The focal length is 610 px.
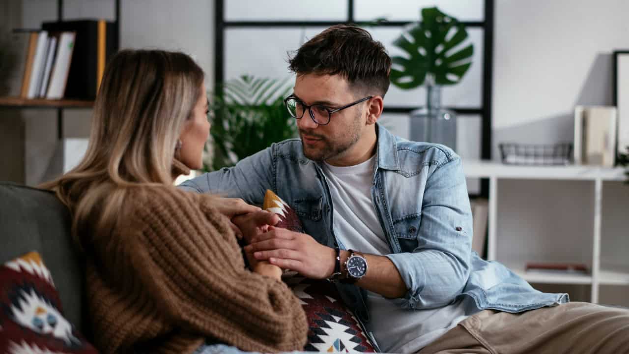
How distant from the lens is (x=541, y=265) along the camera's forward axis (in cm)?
329

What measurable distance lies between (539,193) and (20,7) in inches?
132

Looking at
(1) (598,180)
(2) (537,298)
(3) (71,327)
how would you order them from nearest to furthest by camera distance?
(3) (71,327) → (2) (537,298) → (1) (598,180)

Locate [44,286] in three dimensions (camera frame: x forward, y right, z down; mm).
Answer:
(1023, -453, 184)

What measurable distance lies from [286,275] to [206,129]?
1.44ft

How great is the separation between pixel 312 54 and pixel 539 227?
2.29 meters

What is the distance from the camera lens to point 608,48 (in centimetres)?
346

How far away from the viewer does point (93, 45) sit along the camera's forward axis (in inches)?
123

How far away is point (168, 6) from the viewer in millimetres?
3719

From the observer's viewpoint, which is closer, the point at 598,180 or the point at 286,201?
the point at 286,201

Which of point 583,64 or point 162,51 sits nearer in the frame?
point 162,51

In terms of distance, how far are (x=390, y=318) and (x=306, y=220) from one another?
0.38 meters

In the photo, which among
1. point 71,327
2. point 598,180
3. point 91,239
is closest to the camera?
point 71,327

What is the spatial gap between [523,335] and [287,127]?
6.04ft

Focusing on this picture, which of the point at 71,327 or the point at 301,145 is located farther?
the point at 301,145

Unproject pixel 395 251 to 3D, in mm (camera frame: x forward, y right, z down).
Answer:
(1747, 233, 215)

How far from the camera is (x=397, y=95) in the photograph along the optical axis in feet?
12.2

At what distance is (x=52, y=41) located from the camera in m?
3.12

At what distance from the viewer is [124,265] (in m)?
1.16

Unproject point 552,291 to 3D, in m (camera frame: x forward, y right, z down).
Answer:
(3.59, 1.40, 0.67)

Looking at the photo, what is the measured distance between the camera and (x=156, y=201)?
3.72ft

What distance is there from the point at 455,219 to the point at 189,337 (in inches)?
33.7

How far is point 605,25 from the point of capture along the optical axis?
3.45 metres
